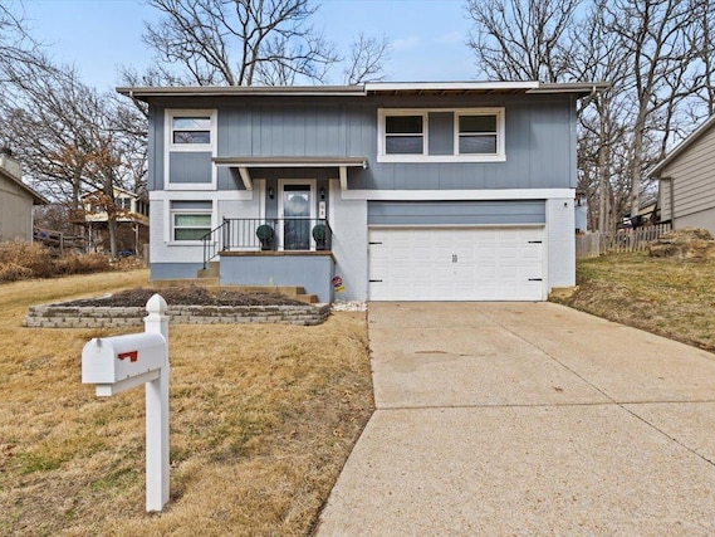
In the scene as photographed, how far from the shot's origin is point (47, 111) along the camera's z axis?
5.97m

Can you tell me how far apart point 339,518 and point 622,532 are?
141 cm

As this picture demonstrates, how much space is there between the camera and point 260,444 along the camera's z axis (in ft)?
10.1

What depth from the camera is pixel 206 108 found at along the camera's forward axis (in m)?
10.8

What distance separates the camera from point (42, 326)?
6743mm

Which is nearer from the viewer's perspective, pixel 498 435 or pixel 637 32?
pixel 498 435

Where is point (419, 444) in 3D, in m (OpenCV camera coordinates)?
(0.45, 1.29, 3.17)

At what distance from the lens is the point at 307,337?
243 inches

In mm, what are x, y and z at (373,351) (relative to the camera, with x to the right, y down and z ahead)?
(221, 1148, 5975)

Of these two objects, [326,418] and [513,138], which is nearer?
[326,418]

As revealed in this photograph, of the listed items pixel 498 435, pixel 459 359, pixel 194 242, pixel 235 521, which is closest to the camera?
pixel 235 521

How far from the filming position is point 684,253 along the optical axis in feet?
42.6

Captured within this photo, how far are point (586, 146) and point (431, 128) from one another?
646 inches

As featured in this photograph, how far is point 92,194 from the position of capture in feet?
80.4

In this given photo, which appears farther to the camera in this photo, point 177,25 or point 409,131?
point 177,25

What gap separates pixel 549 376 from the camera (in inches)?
187

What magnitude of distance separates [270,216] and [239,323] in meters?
4.40

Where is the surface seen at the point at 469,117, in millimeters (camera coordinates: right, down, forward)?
(2819, -3813, 11001)

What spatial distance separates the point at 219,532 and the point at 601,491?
2.14 meters

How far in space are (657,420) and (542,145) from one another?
28.6 feet

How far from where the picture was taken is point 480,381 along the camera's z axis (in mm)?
4609

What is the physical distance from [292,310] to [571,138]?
27.1 ft

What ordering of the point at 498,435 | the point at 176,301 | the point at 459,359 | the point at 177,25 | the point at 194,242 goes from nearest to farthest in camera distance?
the point at 498,435, the point at 459,359, the point at 176,301, the point at 194,242, the point at 177,25
